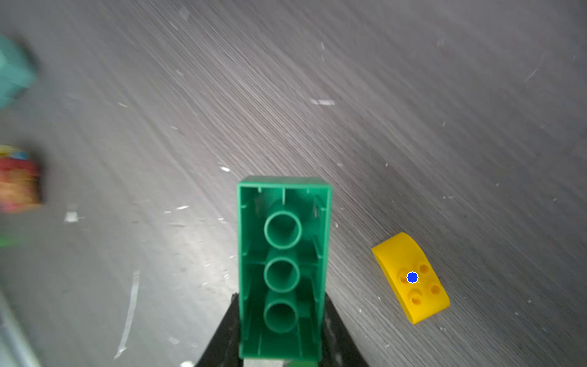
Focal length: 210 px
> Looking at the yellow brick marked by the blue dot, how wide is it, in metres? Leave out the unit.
0.033
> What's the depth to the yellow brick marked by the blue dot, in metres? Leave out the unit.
0.159
